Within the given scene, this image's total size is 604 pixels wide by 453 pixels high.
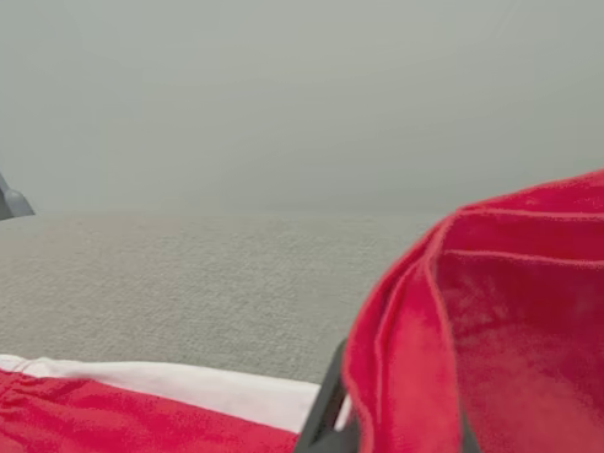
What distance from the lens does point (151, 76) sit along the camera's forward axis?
0.752 meters

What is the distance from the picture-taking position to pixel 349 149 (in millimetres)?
677

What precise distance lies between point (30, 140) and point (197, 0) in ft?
1.314

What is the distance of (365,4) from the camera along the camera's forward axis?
577 millimetres

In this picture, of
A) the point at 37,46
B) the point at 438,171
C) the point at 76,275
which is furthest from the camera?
the point at 37,46

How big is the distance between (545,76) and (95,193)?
66.3cm

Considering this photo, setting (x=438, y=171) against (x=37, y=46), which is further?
(x=37, y=46)

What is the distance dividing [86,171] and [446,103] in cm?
55.2

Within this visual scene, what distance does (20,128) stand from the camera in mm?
919

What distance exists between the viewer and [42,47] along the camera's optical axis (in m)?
0.805

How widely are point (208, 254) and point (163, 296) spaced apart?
0.047 meters

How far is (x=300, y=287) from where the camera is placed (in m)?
0.325

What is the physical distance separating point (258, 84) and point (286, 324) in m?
0.442

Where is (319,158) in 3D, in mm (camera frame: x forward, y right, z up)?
(705, 21, 78)

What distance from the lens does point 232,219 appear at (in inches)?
17.32

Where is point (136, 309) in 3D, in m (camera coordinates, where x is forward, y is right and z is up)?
(0.348, -0.091, -0.047)

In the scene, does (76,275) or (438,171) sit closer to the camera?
(76,275)

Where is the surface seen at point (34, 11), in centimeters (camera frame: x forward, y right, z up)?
(77.3, -32.1, 26.0)

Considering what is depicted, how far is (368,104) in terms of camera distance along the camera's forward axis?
635mm

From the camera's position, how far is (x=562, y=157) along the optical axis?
567mm

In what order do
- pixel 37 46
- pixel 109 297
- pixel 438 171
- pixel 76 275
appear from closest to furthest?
pixel 109 297 → pixel 76 275 → pixel 438 171 → pixel 37 46

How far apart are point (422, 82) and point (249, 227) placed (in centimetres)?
27.5
